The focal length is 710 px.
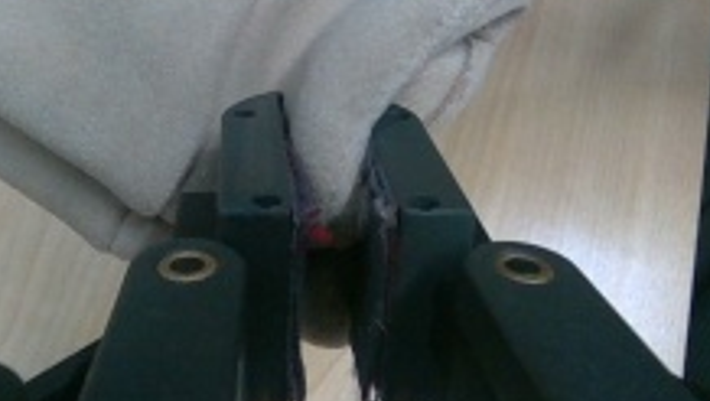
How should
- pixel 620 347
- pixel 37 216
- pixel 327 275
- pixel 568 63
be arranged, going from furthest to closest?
pixel 568 63, pixel 37 216, pixel 327 275, pixel 620 347

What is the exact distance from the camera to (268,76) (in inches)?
4.91

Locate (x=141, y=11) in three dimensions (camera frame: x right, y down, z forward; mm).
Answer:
(-39, -35, 124)

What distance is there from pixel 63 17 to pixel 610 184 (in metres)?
0.252

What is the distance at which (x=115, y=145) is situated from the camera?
0.113 metres

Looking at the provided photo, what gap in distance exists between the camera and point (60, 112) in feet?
0.363

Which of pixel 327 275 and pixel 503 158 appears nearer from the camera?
pixel 327 275

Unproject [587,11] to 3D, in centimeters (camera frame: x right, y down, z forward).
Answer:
(11.0, -9.1, 35.0)

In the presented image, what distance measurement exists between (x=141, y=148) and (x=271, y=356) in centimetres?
5.0

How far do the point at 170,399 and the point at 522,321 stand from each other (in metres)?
0.032

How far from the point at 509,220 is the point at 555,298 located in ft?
0.761

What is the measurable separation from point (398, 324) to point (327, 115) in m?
0.031

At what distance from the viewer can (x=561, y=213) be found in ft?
0.999

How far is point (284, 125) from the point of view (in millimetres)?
102

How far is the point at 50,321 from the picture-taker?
25.5 cm

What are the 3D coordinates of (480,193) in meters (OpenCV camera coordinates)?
(0.050, -0.003, 0.302)

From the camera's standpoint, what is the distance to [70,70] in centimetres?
11.4

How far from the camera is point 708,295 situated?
13.93 inches

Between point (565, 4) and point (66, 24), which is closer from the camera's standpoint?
point (66, 24)

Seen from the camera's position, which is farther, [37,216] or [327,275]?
[37,216]

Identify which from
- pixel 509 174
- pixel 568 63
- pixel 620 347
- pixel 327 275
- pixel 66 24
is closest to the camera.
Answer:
pixel 620 347

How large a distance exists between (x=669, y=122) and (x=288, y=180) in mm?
285

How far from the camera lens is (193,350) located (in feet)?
0.199
